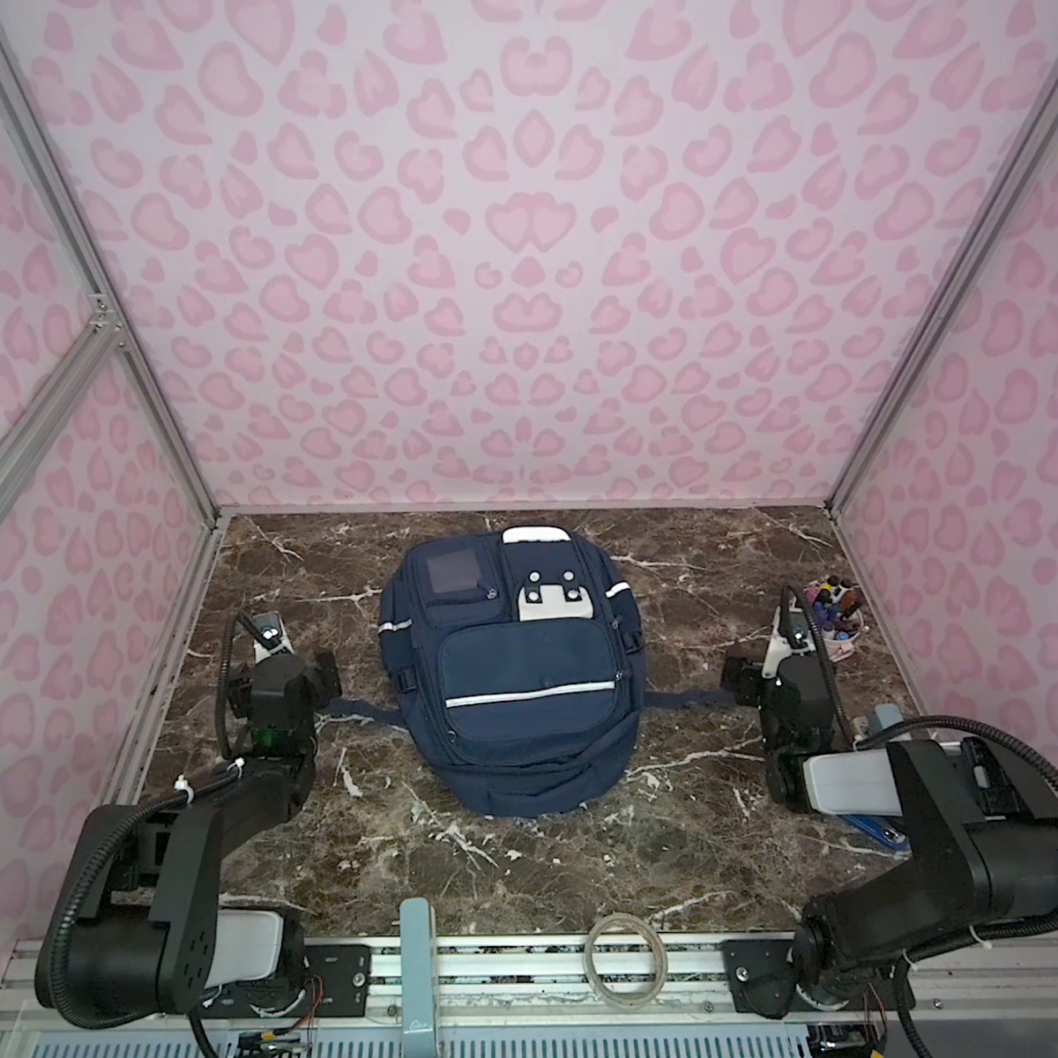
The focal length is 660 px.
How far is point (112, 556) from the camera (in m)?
0.998
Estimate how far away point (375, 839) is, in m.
0.857
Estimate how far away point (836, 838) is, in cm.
84.9
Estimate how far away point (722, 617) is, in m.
1.073
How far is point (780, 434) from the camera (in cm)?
115.1
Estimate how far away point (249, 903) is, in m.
0.809
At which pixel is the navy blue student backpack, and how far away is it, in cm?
(515, 655), 90.9 cm
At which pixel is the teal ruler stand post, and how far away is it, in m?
(419, 919), 0.741 m
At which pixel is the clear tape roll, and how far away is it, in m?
(663, 964), 0.739 m
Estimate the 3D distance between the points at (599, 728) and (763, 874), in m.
0.263
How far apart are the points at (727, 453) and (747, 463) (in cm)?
5.0
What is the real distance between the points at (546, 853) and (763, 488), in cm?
79.4
